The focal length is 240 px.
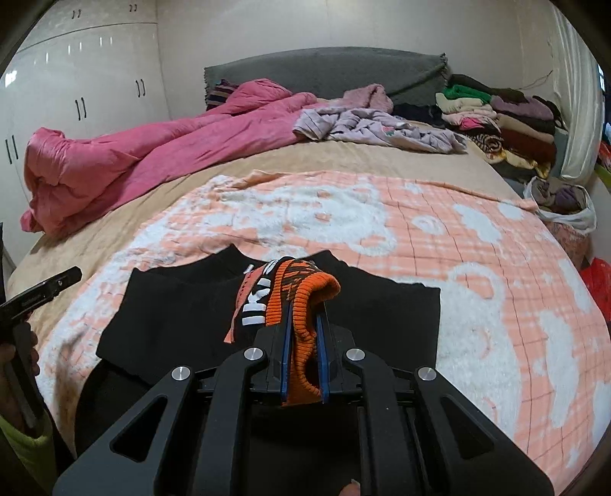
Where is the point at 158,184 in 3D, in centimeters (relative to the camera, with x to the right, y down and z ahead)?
(-51.9, -23.7, 69.6)

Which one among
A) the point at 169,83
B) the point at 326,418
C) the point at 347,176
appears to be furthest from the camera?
the point at 169,83

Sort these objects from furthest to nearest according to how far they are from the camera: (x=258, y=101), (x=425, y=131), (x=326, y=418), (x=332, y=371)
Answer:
(x=258, y=101) → (x=425, y=131) → (x=326, y=418) → (x=332, y=371)

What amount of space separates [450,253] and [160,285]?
429mm

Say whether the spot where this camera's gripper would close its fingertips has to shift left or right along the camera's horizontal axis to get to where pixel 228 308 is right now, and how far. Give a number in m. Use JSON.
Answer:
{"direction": "left", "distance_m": 0.086}

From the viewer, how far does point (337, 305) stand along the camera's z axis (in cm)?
24.5

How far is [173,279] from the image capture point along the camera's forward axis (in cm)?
28.7

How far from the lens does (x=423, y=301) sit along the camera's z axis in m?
0.228

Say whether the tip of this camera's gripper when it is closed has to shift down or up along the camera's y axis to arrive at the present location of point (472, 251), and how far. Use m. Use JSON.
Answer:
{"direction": "up", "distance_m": 0.035}

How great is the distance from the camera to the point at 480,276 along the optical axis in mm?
267

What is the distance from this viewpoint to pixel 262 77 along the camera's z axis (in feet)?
5.189

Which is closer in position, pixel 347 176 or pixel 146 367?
pixel 146 367

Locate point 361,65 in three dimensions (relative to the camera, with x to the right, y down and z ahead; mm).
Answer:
(458, -1471, 1390)

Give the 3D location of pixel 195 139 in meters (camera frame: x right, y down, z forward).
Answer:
(-0.422, -0.432, 0.773)

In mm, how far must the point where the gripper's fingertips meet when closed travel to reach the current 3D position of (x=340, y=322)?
112

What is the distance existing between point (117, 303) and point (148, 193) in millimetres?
535

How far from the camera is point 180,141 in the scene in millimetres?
768

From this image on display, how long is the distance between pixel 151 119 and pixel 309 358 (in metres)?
2.916

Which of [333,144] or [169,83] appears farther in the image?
[169,83]

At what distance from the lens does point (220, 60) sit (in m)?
1.668

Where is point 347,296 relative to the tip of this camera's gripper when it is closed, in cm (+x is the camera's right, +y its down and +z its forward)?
(4.7, 1.5, 12.4)

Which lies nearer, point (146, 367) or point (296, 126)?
point (146, 367)

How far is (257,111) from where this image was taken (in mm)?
945

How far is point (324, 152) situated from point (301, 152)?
0.084 metres

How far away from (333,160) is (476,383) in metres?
0.665

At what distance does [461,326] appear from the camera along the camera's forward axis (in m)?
0.216

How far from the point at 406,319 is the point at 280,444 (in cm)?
17.0
